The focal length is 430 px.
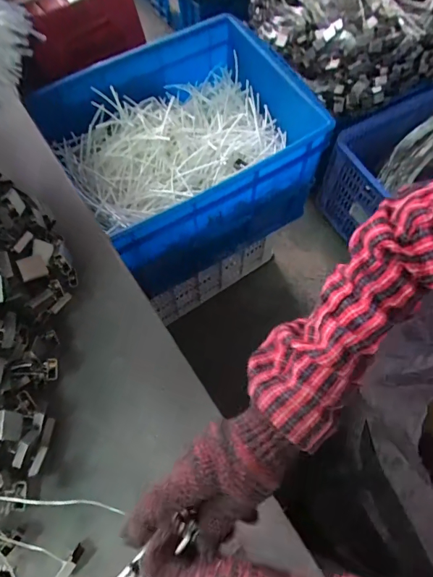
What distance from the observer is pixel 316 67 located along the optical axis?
1282 millimetres

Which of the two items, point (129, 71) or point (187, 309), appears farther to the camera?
point (187, 309)

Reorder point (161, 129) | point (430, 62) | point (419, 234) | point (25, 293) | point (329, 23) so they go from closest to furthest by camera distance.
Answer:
point (419, 234) < point (25, 293) < point (161, 129) < point (329, 23) < point (430, 62)

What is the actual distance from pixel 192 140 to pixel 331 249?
28.77 inches

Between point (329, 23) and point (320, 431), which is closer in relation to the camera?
point (320, 431)

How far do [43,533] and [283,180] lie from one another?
77.6 cm

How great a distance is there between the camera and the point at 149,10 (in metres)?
2.033

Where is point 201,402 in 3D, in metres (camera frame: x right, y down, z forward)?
(-0.018, 0.140, 0.528)

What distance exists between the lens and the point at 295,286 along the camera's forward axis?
4.699 ft

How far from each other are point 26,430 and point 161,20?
2.124 m

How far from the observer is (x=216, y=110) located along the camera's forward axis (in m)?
1.072

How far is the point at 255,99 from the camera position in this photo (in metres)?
1.078

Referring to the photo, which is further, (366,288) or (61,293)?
(61,293)

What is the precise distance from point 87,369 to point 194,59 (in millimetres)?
869

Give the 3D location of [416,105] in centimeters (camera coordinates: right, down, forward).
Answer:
(69.3, -63.3, 149.3)

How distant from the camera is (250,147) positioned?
40.58 inches

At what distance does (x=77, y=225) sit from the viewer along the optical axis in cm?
63.3

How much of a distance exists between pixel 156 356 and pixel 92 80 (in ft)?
2.322

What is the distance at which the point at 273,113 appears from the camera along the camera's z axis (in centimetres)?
105.0

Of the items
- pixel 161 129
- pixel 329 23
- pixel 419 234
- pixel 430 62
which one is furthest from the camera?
pixel 430 62

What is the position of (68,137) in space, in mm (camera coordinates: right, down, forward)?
(-354, -363, 1032)

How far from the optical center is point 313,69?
4.198ft

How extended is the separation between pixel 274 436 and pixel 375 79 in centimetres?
134.2
